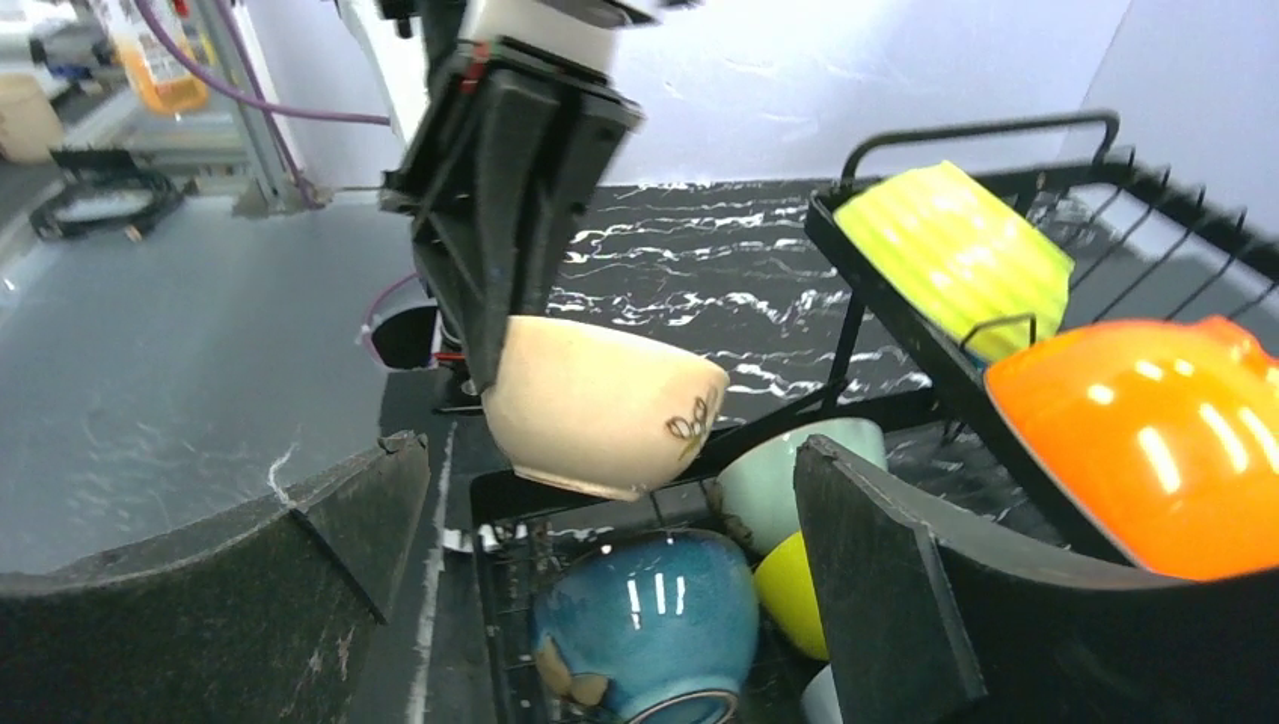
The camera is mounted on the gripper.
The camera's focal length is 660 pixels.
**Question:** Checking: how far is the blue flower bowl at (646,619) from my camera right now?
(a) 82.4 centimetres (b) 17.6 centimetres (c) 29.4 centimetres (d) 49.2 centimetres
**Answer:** c

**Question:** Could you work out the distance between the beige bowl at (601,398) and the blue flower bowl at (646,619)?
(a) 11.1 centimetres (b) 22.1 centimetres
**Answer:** a

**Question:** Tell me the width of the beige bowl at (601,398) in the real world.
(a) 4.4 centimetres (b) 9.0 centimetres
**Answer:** b

